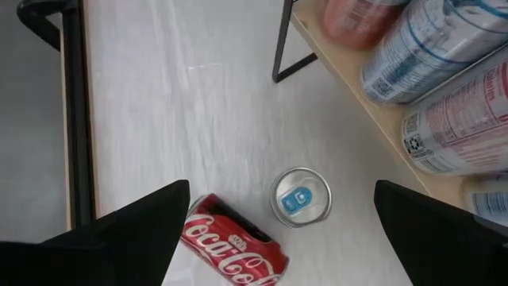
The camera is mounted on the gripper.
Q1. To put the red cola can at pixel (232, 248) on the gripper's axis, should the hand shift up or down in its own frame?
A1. down

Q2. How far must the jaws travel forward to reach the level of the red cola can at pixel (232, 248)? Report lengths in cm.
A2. ~11.6 cm

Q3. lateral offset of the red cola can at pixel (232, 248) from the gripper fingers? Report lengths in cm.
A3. left 3.5 cm

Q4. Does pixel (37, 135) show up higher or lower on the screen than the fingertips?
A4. higher

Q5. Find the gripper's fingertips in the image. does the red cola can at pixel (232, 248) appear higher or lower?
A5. lower

